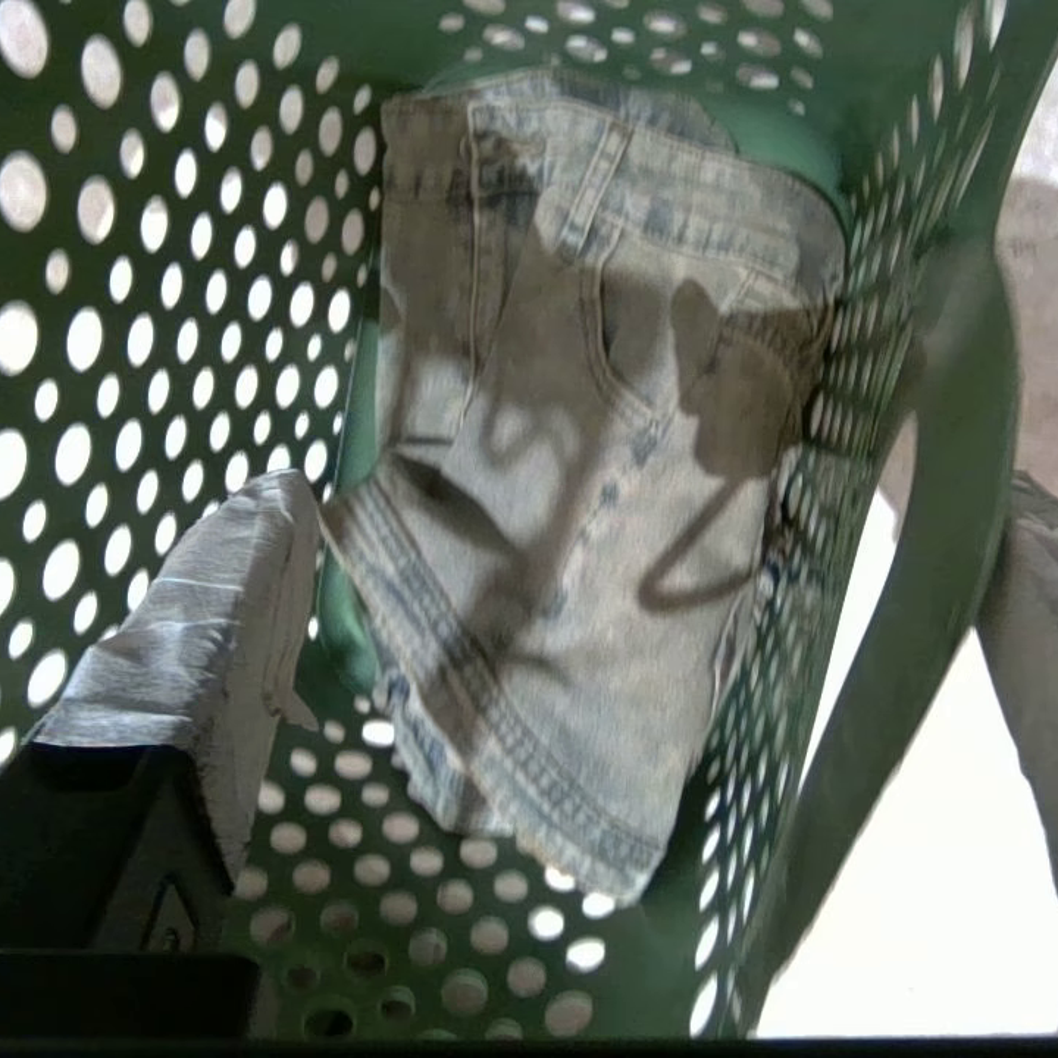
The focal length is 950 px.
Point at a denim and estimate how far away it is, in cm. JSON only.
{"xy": [613, 262], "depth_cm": 39.0}
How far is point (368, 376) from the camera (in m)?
0.45
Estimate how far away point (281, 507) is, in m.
0.12
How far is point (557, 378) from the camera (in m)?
0.41
